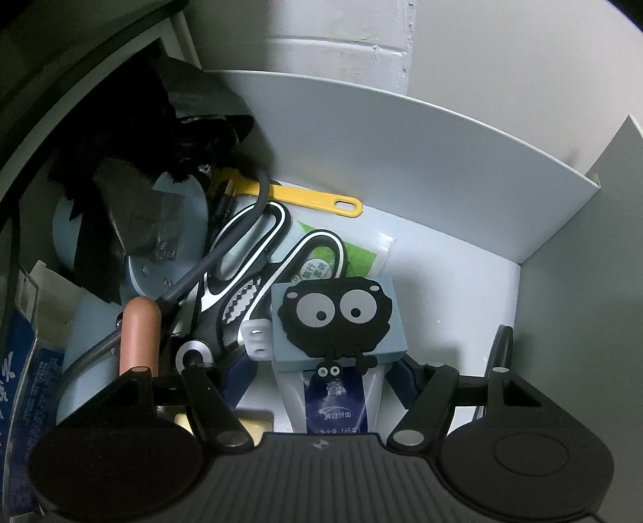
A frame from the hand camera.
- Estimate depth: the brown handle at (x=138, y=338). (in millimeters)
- 114 millimeters
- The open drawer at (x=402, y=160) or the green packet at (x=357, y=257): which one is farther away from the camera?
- The green packet
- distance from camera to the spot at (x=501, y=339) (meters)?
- 0.154 meters
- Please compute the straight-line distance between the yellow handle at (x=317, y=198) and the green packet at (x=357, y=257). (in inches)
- 2.0 inches
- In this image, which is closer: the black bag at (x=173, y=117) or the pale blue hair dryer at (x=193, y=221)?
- The black bag
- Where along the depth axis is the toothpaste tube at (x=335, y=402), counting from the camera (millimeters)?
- 110 millimeters
